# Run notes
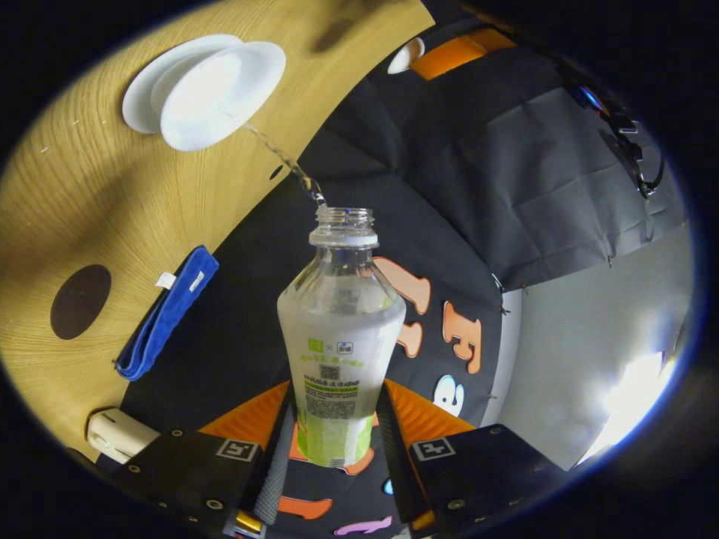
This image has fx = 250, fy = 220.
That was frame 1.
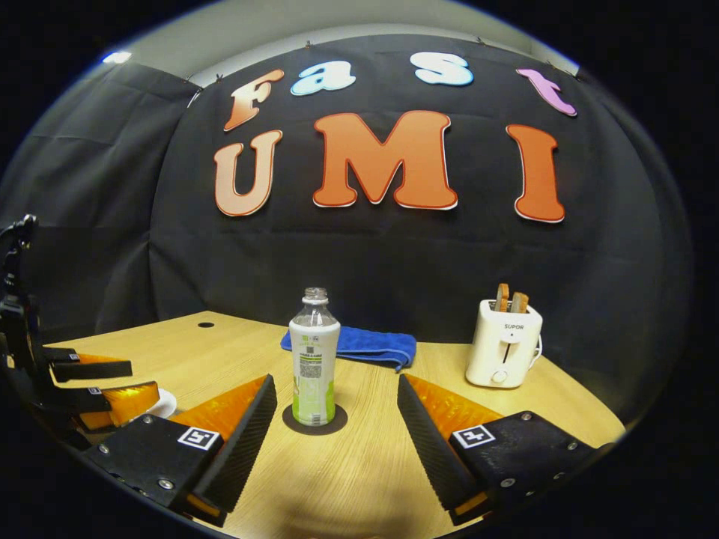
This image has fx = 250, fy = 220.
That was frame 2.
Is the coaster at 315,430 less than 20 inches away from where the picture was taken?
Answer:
Yes
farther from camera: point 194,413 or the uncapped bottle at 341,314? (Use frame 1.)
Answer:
Point 194,413
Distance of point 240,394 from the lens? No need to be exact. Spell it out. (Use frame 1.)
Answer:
Fifteen inches
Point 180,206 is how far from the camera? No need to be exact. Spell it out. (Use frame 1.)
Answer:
Eight inches
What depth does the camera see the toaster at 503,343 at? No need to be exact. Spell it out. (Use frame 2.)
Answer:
Twelve inches
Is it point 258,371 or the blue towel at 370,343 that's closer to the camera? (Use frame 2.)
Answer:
Point 258,371
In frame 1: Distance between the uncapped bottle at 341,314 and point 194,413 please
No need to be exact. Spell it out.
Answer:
Twenty inches
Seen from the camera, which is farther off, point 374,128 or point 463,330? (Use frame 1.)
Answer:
Point 463,330
